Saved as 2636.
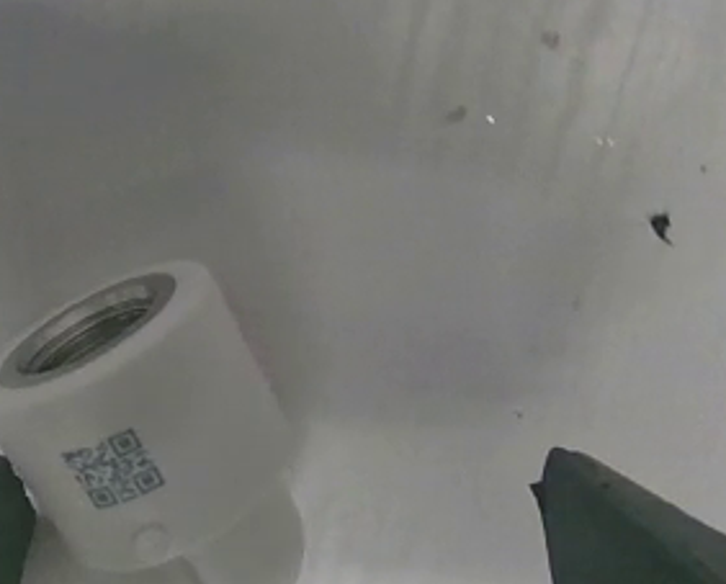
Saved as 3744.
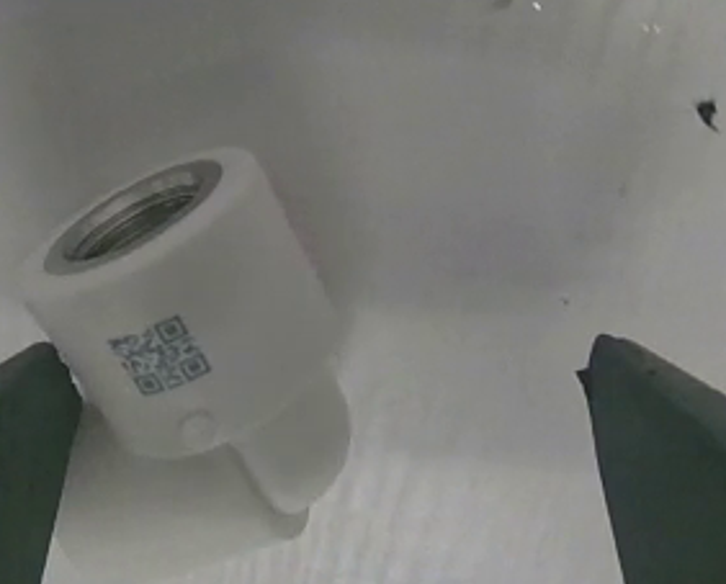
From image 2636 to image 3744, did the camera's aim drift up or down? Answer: down
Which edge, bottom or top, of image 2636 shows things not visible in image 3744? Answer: top
